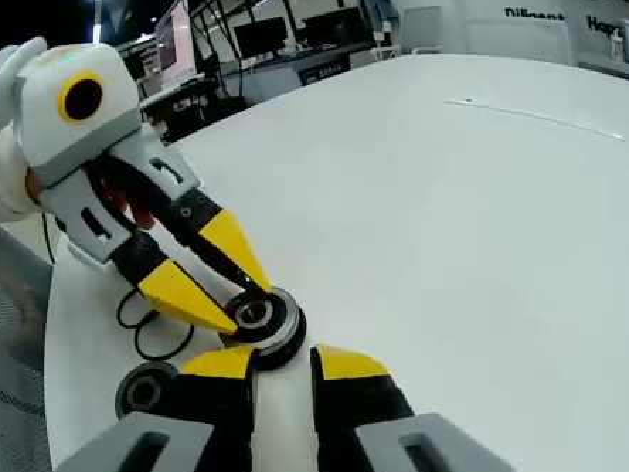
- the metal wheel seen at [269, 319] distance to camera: 13.1 cm.
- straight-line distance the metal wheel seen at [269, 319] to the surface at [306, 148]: 26.5 cm.
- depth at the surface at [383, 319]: 14.4 cm.
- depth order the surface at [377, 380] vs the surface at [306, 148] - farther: The surface at [306, 148].
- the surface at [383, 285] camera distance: 16.2 cm.
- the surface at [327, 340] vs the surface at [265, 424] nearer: The surface at [265, 424].
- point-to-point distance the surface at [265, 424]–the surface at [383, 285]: 9.4 cm.
